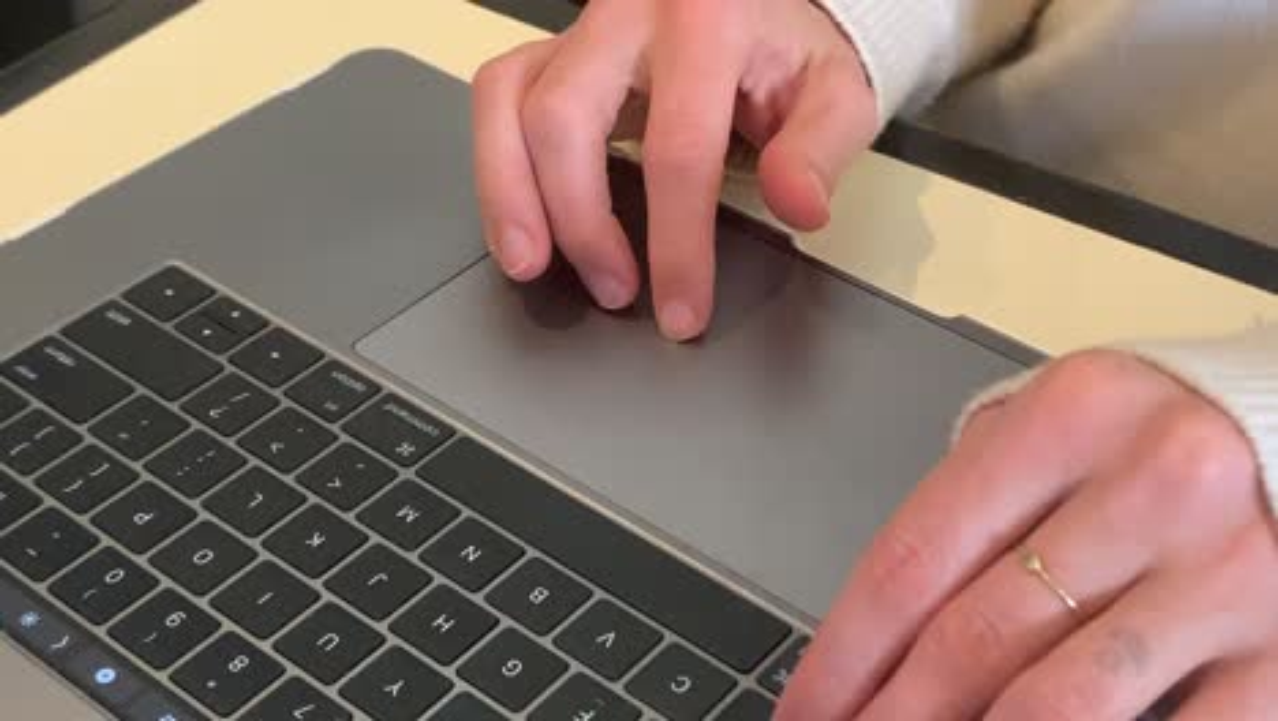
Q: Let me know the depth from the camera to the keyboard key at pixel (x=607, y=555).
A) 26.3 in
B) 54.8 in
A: A)
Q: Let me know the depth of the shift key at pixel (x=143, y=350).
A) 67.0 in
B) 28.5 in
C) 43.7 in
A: B)
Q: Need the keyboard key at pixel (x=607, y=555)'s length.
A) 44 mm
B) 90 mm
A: B)
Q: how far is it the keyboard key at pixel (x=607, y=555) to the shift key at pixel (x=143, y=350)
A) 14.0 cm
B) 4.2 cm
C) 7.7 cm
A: A)
